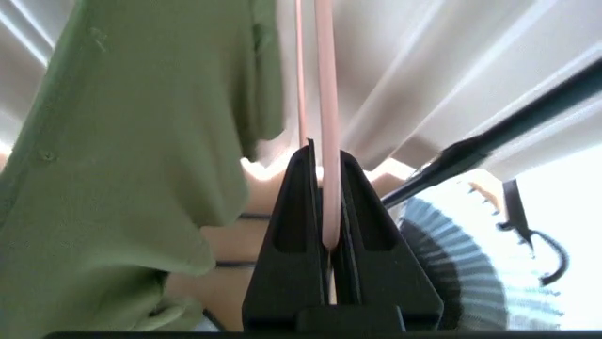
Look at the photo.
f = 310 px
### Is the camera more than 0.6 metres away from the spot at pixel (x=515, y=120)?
no

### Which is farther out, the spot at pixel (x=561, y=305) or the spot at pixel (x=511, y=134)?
the spot at pixel (x=561, y=305)

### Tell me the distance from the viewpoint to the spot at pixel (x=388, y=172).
1.172 metres

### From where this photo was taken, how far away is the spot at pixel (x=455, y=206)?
0.767 metres

